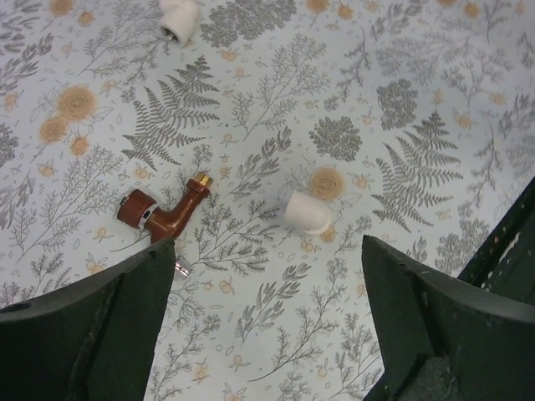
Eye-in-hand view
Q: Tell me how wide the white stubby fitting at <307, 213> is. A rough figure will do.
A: 35 millimeters.
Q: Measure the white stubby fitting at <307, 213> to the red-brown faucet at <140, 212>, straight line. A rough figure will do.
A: 171 millimeters.
